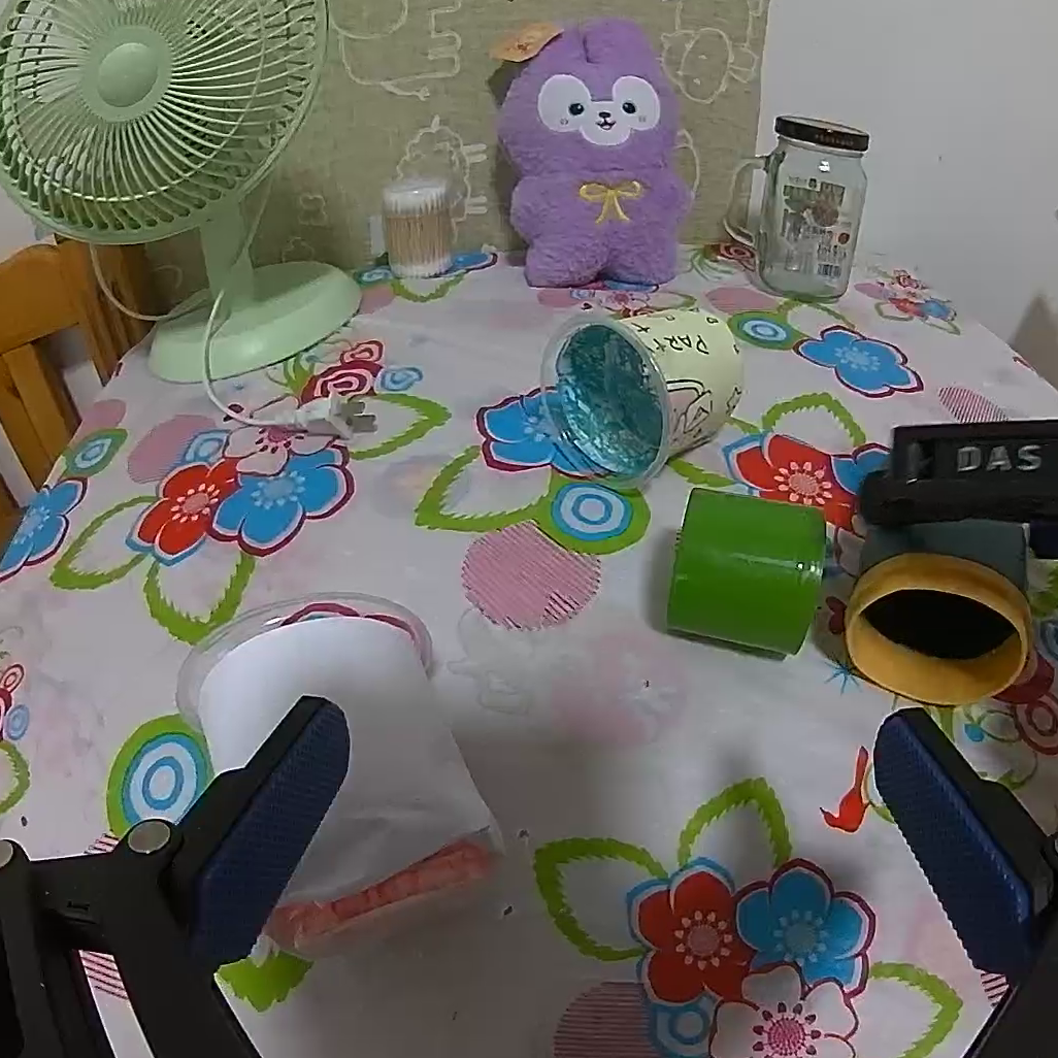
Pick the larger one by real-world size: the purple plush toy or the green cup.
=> the purple plush toy
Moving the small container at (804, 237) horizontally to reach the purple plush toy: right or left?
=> left
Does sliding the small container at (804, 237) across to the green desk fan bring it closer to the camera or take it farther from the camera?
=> closer
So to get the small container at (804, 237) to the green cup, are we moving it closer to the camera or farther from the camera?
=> closer
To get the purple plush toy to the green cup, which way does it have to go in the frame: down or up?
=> down
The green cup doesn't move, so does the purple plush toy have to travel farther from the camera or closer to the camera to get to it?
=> closer
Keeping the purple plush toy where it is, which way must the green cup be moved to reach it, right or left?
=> left
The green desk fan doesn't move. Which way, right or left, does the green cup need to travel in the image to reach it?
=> left
